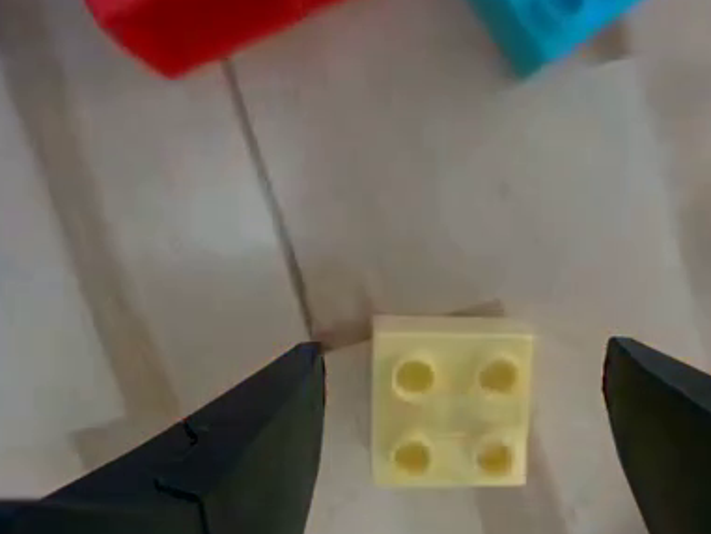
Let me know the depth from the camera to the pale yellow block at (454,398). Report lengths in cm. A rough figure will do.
12 centimetres.

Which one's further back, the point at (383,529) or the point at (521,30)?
The point at (383,529).

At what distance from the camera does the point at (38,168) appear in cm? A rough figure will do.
14 centimetres.

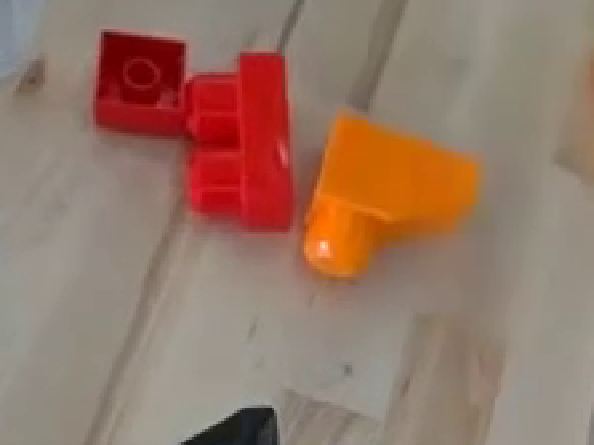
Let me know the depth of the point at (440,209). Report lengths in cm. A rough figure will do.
34 centimetres.

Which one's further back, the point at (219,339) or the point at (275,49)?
The point at (275,49).

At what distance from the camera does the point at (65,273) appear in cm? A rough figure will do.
34 centimetres.

